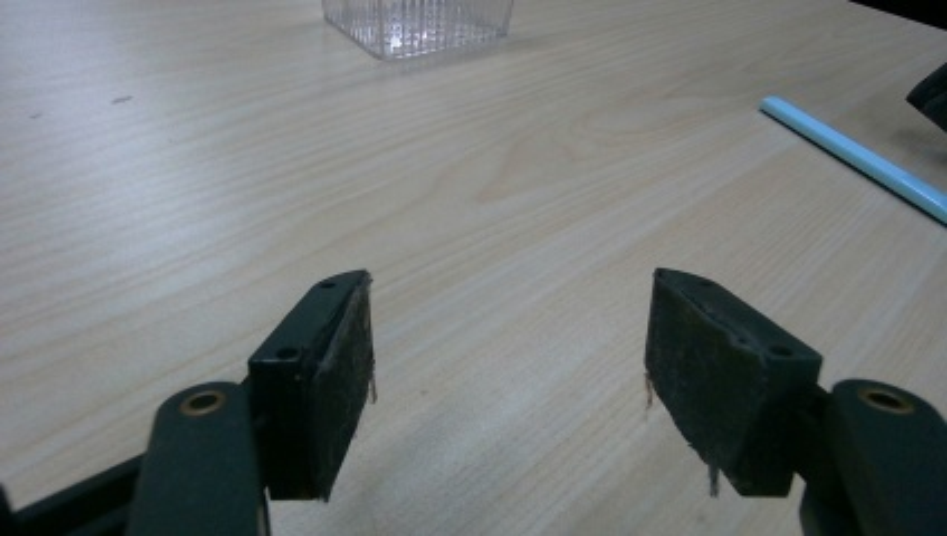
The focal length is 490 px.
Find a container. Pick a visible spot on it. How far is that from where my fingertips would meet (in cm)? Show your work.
Where the fingertips would meet: pixel (514, 300), depth ≈ 11.4 cm
Container: pixel (403, 27), depth ≈ 27.0 cm
Ahead = object depth - fingertip depth = 27.0 - 11.4 = 15.6 cm
Right of the fingertips ≈ -4.9 cm
Down from the fingertips ≈ -14.2 cm
Straight-line distance = sqrt(ahead^2 + right^2 + down^2) = sqrt(15.6^2 + (-4.9)^2 + (-14.2)^2) = 21.7 cm
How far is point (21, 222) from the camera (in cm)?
16.1
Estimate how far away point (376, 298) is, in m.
0.155
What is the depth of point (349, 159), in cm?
20.7
